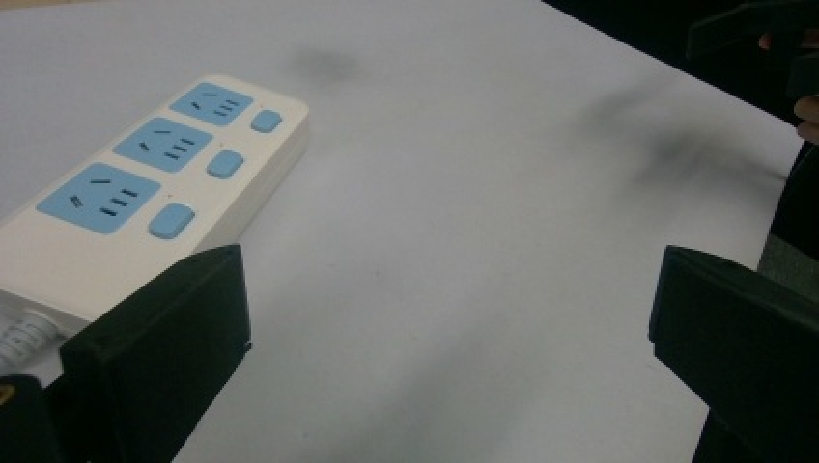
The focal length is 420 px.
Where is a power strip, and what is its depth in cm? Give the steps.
Pixel: (145, 188)
Edge pixels: (6, 312), (299, 100)
Size in pixels = √((299 - 6)² + (312 - 100)²) = 362 px
Physical size ≈ 17.1 cm
Depth = focal length · physical size / size in pixels = 420 · 17.1 / 362 = 19.8 cm
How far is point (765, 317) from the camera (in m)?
0.06
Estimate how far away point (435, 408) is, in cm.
18.6
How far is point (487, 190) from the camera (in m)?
0.29
